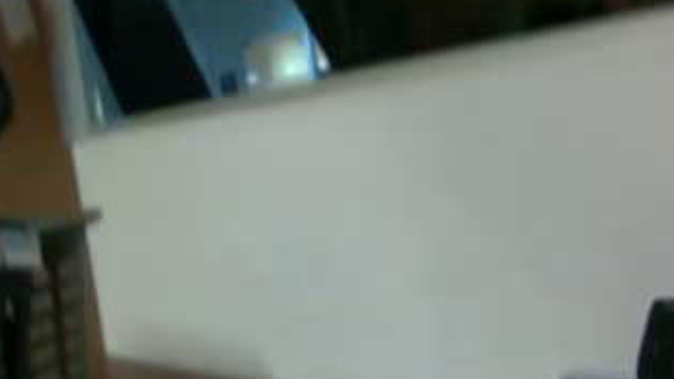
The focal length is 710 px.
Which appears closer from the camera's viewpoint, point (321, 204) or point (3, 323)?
point (3, 323)

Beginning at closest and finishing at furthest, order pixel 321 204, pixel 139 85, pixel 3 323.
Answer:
pixel 3 323, pixel 321 204, pixel 139 85

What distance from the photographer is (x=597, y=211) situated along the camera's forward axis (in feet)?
2.116

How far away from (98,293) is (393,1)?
68.9 cm

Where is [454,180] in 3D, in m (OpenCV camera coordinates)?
(0.115, -0.010, 0.723)

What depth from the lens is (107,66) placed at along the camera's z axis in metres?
1.161

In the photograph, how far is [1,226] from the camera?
1.387ft

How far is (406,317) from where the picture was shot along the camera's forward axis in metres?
0.786

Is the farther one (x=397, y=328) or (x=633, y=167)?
(x=397, y=328)

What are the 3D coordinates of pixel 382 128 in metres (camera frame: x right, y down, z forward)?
(0.047, -0.067, 0.765)

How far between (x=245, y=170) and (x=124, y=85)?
36.8 cm

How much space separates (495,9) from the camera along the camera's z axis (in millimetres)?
734

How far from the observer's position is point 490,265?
0.714 metres

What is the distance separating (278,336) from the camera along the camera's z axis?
90.8 centimetres

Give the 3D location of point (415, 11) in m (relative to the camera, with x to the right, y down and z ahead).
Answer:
(0.087, -0.202, 0.793)

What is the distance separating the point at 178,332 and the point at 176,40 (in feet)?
1.432

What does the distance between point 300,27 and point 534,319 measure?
45.1 cm

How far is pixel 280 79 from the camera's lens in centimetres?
92.2

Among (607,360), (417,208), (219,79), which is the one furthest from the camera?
(219,79)

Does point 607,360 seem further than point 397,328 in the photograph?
No

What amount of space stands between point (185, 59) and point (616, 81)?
2.100 feet

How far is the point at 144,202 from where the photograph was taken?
103.5 cm

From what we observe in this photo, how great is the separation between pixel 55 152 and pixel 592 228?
83.4cm
